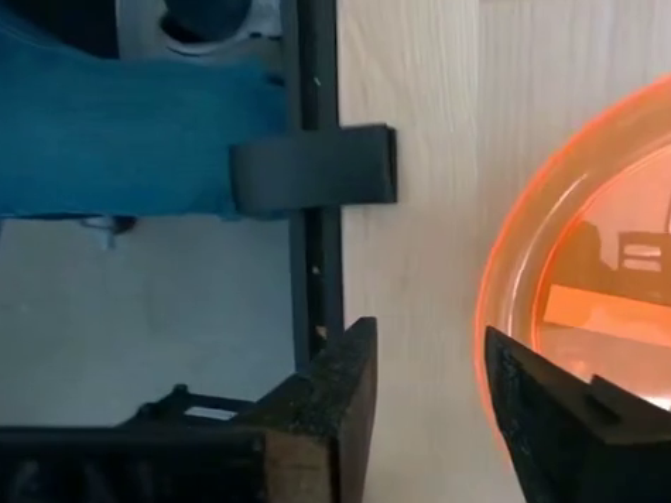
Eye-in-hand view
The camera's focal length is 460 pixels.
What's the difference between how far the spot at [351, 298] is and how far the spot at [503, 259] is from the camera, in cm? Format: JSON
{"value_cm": 2.2}
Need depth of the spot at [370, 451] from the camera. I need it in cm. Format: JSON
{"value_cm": 17.1}
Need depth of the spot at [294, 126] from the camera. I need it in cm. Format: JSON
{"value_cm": 16.3}
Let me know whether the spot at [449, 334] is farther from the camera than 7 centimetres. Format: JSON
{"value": true}
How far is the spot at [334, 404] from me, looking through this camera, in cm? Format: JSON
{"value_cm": 6.5}
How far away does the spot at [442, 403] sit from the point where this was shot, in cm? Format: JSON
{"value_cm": 15.7}
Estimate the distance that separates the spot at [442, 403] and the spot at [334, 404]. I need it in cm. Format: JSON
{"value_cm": 10.4}
